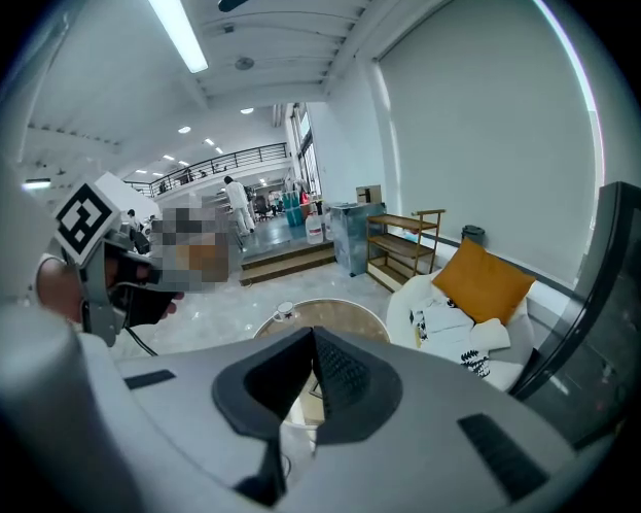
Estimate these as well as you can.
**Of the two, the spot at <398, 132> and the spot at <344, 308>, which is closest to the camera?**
The spot at <344, 308>.

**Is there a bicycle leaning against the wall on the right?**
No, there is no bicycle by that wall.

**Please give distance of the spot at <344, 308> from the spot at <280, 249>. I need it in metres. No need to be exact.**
1.9m.

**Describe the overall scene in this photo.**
A wide-angle camera looks past a dark gripper into a bright indoor space with white walls and a shiny pale floor. A small round table stands ahead, with a white chair holding a cushion and black-and-white cloth to its right and a tiered wooden cart behind. Further back, steps lead up to a raised area where a person in white is standing, and part of the left side is pixelated.

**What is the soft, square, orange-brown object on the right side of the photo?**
A cushion

